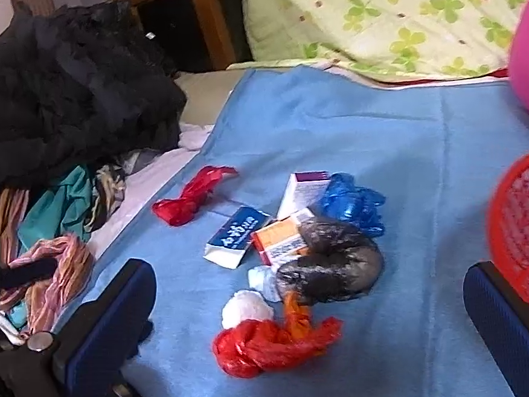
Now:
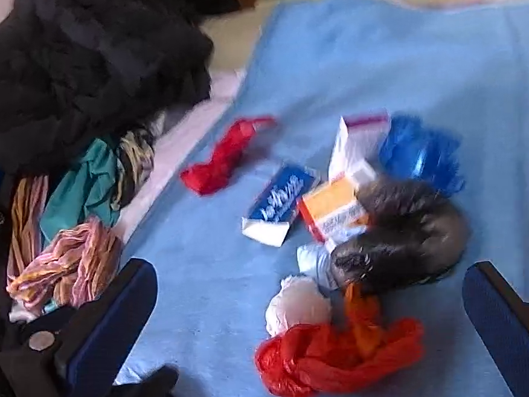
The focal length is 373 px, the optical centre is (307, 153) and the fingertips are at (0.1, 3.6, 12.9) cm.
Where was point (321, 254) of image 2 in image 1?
[268, 273]
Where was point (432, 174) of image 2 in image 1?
[357, 219]
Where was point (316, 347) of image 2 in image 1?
[261, 335]
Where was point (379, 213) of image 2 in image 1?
[314, 244]
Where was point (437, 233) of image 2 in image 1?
[358, 261]
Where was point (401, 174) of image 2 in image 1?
[333, 217]
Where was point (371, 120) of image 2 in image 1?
[315, 178]
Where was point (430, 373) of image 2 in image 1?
[348, 362]
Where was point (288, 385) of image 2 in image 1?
[239, 362]
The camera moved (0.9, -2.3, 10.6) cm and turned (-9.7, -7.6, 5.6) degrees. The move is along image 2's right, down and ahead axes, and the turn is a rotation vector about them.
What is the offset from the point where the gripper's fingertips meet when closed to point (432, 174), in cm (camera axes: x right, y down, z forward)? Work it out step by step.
Match in image 1: (357, 219)
Lens distortion: small
With the camera's turn undone = (357, 219) rotated by (9.7, 7.6, -5.6) degrees = (411, 148)
Disparity in y = 148 - 174 = -26 px
Pixels from centre = 148 - 153 = -5 px
Depth = (focal length * move down - pixels from centre * move ahead) / disparity = (373 * (-2.3) - (-5) * 10.6) / (-26) = (-857.9 - (-53)) / (-26) = -804.9 / (-26) = 31.0 cm
Right of the camera ≈ 10.9 cm
Down from the camera ≈ 1.8 cm
From the fingertips = (right, down, depth) - fingertips = (10.9, 1.8, 31.0) - (0.1, 3.6, 12.9) = (10.8, -1.8, 18.1) cm
Would the fingertips close on that exact spot? no
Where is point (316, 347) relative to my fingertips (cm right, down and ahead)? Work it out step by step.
Match in image 1: (261, 335)
Lens distortion: large, but it has little effect on this depth
With the camera's turn undone = (261, 335) rotated by (9.7, 7.6, -5.6) degrees = (326, 263)
Disparity in y = 263 - 347 = -84 px
Pixels from centre = 263 - 153 = 110 px
Depth = (focal length * move down - pixels from centre * move ahead) / disparity = (373 * (-2.3) - 110 * 10.6) / (-84) = (-857.9 - 1166) / (-84) = -2023.9 / (-84) = 24.1 cm
Right of the camera ≈ 0.7 cm
Down from the camera ≈ 13.8 cm
From the fingertips = (right, down, depth) - fingertips = (0.7, 13.8, 24.1) - (0.1, 3.6, 12.9) = (0.6, 10.2, 11.2) cm
Would the fingertips close on that exact spot? no
